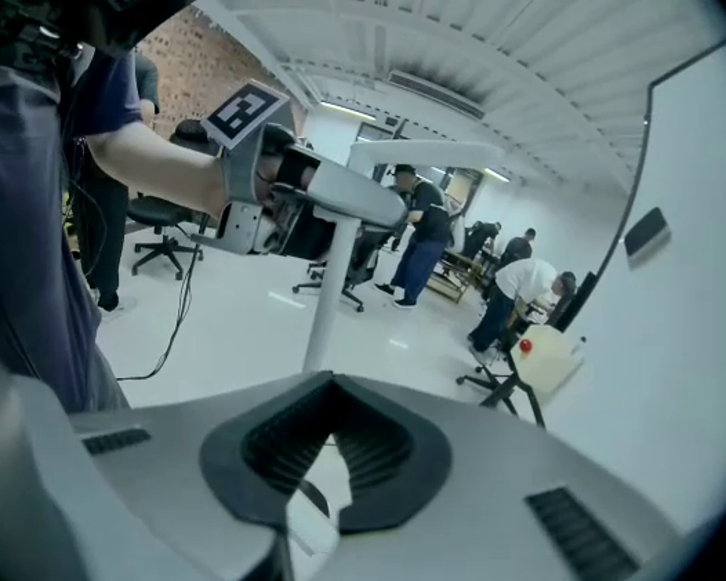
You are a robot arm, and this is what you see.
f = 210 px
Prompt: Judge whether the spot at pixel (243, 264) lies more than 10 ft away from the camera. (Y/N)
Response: N.

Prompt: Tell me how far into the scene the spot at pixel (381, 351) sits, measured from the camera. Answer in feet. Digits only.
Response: 5.5

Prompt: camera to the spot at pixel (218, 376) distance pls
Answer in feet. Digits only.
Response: 3.1

